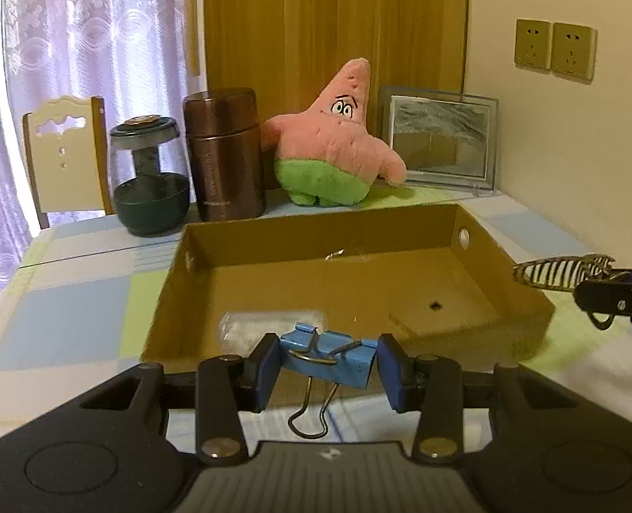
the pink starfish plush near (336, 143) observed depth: 50.8 cm
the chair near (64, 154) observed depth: 97.0 cm
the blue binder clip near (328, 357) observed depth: 14.2 cm
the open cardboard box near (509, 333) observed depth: 26.7 cm
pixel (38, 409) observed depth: 24.5 cm
